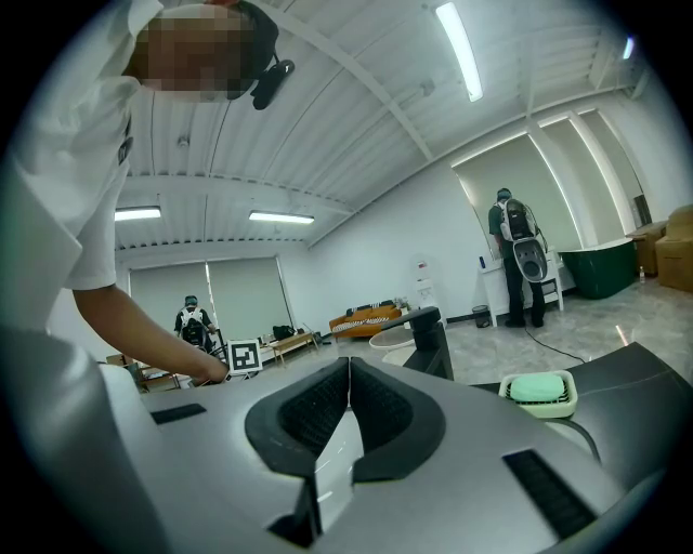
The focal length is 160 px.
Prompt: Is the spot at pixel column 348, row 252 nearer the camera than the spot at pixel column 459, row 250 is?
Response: no

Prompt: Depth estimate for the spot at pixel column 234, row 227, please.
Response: About 9.3 ft.

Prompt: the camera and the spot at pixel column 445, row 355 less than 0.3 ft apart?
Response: no

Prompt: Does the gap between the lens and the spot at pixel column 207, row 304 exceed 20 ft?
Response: no

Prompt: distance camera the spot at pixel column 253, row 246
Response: About 12.1 ft.

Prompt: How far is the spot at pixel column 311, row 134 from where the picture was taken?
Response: I'd say 5.0 ft.

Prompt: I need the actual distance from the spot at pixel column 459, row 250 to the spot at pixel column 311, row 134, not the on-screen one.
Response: It's about 8.7 ft.

